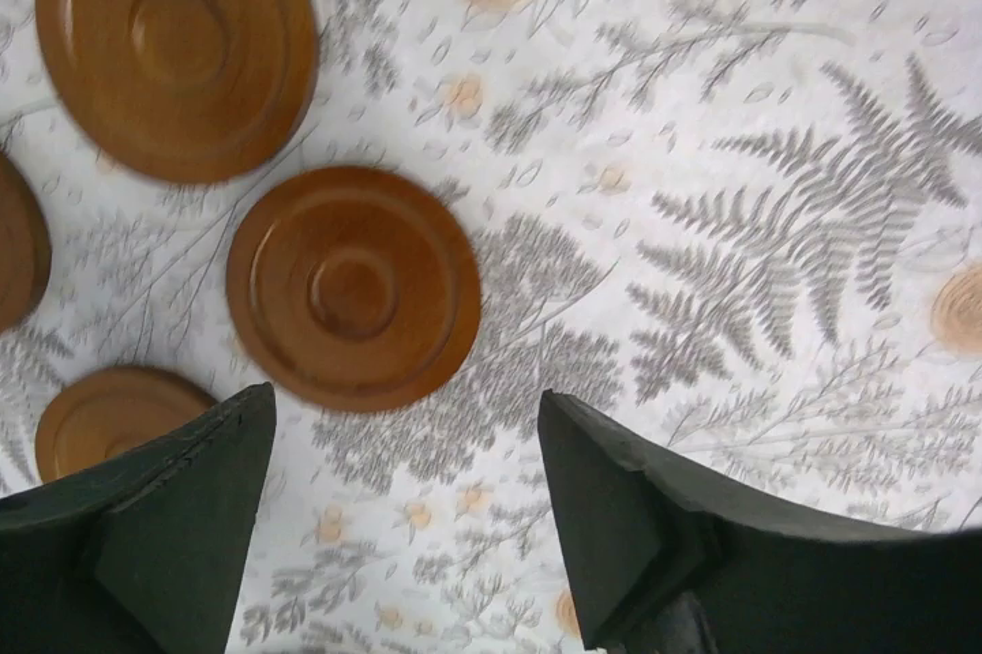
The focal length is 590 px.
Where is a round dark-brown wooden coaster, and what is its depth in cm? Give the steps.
Location: (180, 74)
Edge pixels: (57, 91), (313, 91)
Span in the image = 313 − 57 = 256 px
Physical span ≈ 10.4 cm
Depth = focal length × physical span / span in the image = 590 × 10.4 / 256 = 24.0 cm
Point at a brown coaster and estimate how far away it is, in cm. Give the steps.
Location: (353, 282)
Edge pixels: (227, 289), (479, 289)
Span in the image = 479 − 227 = 252 px
Physical span ≈ 10.8 cm
Depth = focal length × physical span / span in the image = 590 × 10.8 / 252 = 25.3 cm
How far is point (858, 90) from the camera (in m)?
0.211
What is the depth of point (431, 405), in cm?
27.1
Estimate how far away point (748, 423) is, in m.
0.258
